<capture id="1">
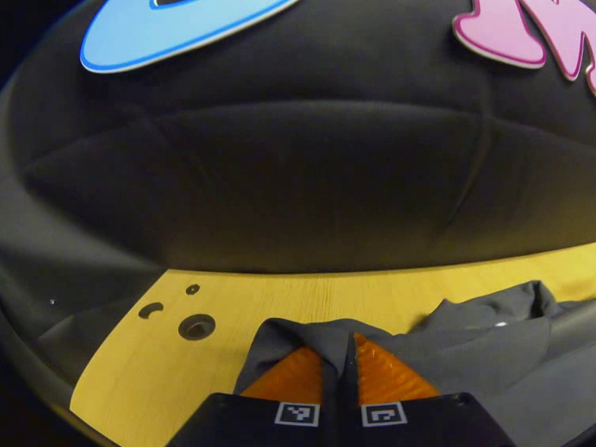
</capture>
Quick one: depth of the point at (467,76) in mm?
149 millimetres
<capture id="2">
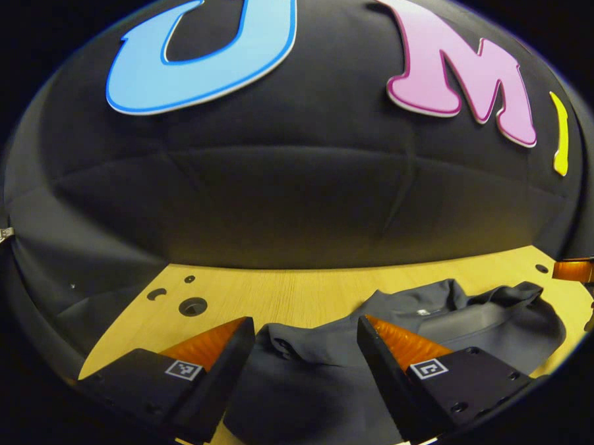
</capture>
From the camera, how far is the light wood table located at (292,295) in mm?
342 millimetres
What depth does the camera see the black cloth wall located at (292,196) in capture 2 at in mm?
288 millimetres
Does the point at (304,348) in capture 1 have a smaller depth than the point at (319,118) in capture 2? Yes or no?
yes
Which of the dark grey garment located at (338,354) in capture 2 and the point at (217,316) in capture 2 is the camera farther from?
the point at (217,316) in capture 2
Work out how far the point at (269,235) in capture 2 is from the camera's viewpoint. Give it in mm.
341 millimetres
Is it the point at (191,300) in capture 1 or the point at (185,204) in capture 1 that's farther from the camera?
the point at (191,300) in capture 1
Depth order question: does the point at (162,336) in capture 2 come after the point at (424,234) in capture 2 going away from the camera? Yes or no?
no
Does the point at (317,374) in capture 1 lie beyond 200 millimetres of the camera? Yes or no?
no
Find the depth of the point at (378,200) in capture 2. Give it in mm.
288 millimetres
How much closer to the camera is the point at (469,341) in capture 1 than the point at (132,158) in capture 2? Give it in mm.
80 millimetres
